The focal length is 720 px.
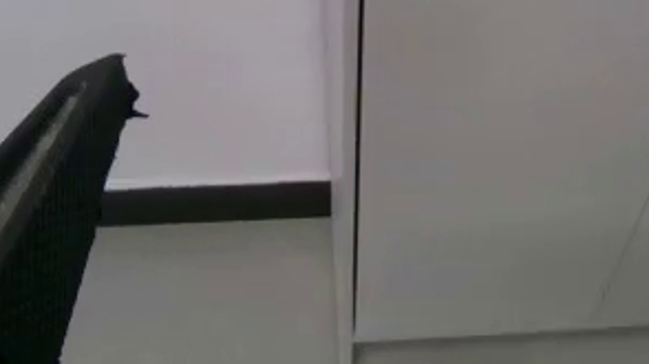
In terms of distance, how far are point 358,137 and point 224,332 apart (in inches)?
16.39

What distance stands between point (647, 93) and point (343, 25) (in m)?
0.21

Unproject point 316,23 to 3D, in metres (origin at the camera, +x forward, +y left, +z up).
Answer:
(0.700, 0.008, 0.156)

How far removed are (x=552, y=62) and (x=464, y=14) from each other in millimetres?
72

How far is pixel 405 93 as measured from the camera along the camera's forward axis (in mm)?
443

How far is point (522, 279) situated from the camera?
61.2 cm

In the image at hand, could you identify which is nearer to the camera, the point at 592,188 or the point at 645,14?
the point at 645,14

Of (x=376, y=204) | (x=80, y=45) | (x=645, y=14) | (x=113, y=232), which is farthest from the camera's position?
(x=113, y=232)

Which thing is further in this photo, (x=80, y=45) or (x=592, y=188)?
(x=80, y=45)

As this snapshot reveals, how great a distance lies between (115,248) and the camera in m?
0.88

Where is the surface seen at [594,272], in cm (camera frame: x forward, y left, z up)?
(61.2, -22.7, -7.6)

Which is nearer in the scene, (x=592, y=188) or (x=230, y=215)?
(x=592, y=188)

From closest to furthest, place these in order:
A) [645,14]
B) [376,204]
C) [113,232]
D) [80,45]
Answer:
[645,14] < [376,204] < [80,45] < [113,232]

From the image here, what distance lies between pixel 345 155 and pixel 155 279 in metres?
0.45

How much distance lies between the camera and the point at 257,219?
0.90 meters

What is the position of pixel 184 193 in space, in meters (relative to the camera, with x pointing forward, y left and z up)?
(0.864, 0.166, -0.012)

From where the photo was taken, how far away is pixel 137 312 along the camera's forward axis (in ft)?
2.72

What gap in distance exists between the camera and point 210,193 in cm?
86.6

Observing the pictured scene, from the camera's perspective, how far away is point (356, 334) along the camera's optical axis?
2.186ft

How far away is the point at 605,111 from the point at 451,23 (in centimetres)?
13.6

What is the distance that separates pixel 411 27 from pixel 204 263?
1.741ft

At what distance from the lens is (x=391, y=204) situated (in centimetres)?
52.5

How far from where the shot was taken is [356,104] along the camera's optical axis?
450 mm
